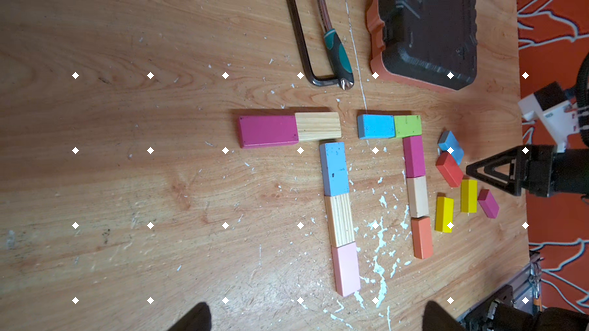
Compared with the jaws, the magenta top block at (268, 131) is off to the left.
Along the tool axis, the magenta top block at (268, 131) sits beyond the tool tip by 16.4 cm.
